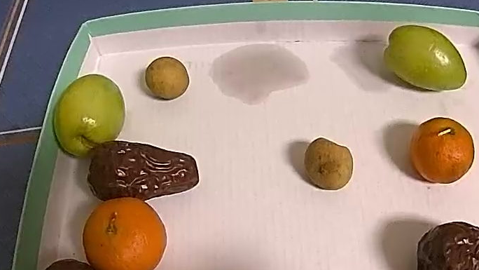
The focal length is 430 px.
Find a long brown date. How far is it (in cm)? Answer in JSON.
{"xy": [142, 170], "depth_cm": 20.2}
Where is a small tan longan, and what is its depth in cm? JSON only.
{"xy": [167, 78], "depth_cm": 23.6}
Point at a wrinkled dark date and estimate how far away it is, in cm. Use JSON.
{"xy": [464, 261], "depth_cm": 16.2}
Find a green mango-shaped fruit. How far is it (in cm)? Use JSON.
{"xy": [424, 58], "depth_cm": 22.2}
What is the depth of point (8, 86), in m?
0.27
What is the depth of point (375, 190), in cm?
21.6
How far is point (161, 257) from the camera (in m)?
0.19
